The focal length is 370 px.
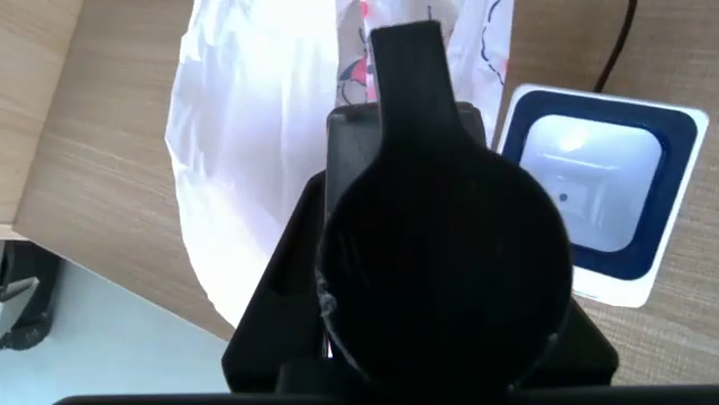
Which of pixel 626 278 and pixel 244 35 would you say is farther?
pixel 244 35

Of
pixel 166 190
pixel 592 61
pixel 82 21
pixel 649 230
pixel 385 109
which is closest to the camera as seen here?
pixel 385 109

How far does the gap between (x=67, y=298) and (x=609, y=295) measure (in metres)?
1.70

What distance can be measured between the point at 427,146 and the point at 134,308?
57.48 inches

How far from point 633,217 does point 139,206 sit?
1.367ft

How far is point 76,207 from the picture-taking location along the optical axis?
0.41 metres

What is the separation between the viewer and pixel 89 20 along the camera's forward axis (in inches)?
18.33

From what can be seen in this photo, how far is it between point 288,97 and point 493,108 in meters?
0.17

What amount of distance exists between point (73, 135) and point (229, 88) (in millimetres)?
269

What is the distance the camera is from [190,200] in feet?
0.85

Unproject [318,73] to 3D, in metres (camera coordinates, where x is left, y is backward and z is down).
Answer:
(0.034, -0.303, -0.105)

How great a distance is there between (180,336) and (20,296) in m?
0.60

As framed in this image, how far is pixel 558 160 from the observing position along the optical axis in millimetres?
201

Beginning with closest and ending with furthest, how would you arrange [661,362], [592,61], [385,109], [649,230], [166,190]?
[385,109] < [649,230] < [661,362] < [592,61] < [166,190]

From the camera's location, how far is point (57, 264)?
133.0 centimetres

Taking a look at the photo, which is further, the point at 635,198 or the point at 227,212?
the point at 227,212

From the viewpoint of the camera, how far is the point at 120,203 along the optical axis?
1.279 ft

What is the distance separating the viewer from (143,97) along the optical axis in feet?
1.34

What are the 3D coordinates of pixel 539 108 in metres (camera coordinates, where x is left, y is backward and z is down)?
(-0.103, -0.210, -0.053)

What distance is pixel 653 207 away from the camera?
18.4 cm

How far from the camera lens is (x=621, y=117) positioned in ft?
0.64

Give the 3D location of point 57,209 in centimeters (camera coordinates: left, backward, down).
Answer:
(35.1, -42.2, 1.1)
